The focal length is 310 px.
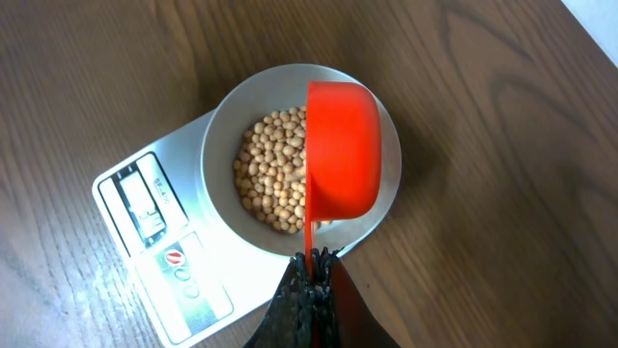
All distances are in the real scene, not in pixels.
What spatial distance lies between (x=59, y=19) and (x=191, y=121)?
16.4 cm

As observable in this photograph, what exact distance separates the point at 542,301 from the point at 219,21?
37.3 cm

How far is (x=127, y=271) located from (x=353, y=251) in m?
0.186

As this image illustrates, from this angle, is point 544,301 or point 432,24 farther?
point 432,24

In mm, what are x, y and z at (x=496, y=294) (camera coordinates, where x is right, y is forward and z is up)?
(157, 256, -101)

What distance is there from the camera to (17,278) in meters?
0.251

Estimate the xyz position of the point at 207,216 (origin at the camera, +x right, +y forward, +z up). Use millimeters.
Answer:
(-76, 241, -34)

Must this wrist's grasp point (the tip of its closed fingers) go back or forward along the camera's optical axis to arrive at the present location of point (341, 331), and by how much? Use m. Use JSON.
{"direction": "back", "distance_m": 0.037}

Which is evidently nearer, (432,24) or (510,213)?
(510,213)

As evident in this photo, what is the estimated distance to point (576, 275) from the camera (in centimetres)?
26.0

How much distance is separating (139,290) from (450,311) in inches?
9.70

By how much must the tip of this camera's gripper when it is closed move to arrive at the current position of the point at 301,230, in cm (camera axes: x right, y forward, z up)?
(-0.3, 12.1, -0.5)

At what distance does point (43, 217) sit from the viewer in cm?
26.0

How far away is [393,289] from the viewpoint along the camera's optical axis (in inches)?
10.05

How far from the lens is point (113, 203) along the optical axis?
0.247 meters

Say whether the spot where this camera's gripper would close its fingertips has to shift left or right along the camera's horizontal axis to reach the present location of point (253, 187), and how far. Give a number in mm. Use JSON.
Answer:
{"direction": "left", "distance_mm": 36}

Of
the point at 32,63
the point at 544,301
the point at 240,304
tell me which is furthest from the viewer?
the point at 32,63

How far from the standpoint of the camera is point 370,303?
0.253 m

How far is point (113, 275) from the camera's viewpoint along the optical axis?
25.3 centimetres

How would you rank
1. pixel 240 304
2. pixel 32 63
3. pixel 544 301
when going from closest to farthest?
pixel 240 304, pixel 544 301, pixel 32 63

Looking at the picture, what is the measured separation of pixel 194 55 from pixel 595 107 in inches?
14.67

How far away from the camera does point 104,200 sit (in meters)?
0.248

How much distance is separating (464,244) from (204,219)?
21.5 centimetres

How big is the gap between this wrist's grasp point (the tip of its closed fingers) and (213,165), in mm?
122

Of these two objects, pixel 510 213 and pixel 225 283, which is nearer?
pixel 225 283

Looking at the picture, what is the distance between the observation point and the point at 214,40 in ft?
0.954

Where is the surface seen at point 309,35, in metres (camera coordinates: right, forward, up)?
(0.003, 0.293, 0.128)
